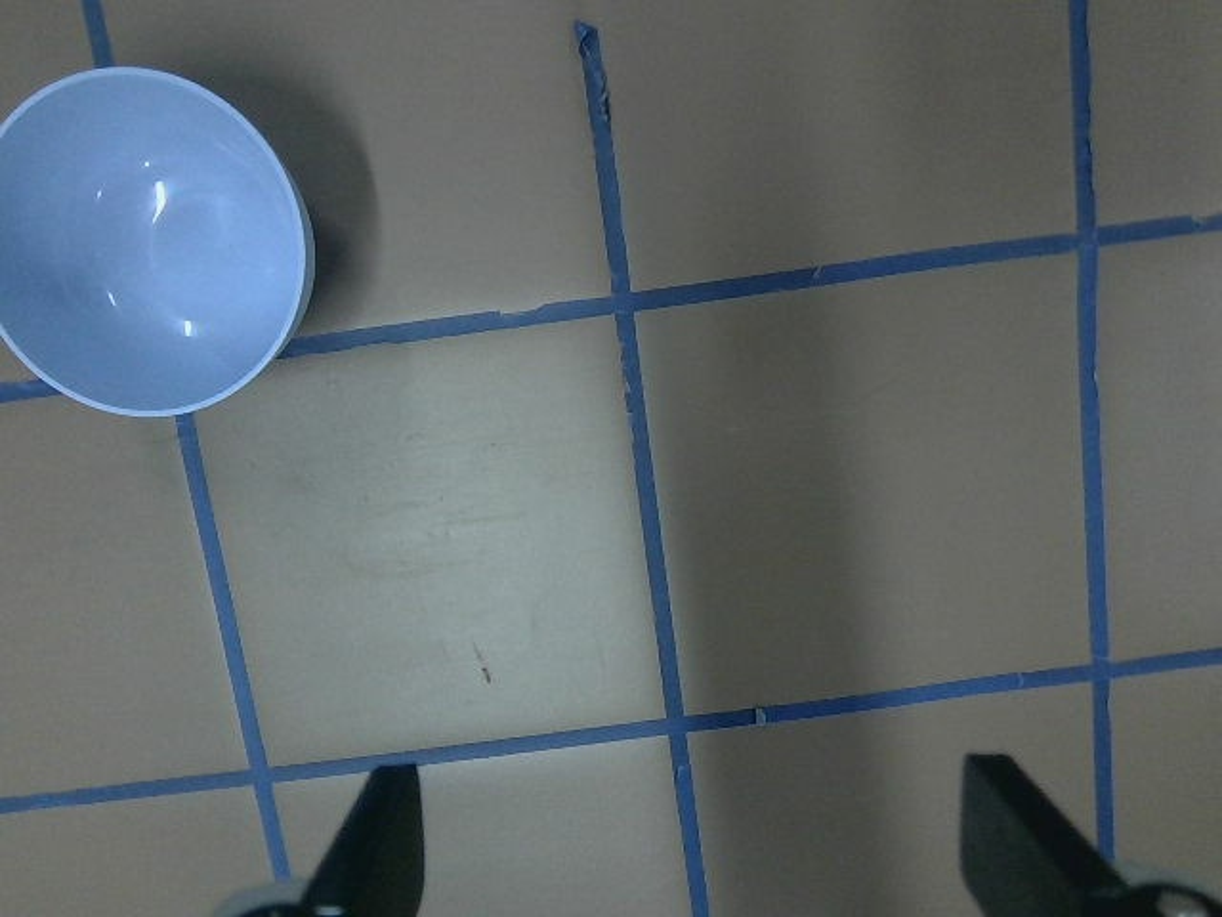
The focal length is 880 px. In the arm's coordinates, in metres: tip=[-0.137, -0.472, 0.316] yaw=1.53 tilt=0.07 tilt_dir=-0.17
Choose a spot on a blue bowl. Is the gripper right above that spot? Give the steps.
Blue bowl: at (153, 245)
Where the gripper would land: (644, 465)
Error right in the image ≈ -0.246 m
Error up in the image ≈ 0.117 m
Image right, in the arm's axes = (cos(yaw), sin(yaw)) = (cos(1.53), sin(1.53)) = (0.041, 0.999)
Image up, in the arm's axes = (-sin(yaw), cos(yaw)) = (-0.999, 0.041)
Move = error right × image right + error up × image up = -0.246 × (0.041, 0.999) + 0.117 × (-0.999, 0.041) = (-0.127, -0.241) m
Goal = tip + move = (-0.137, -0.472) + (-0.127, -0.241) = (-0.264, -0.713) m
Distance to move = √((-0.127)² + (-0.241)²) = 0.272 m
Lined up (within 0.02 m)? 0.272 ≥ 0.02, so no
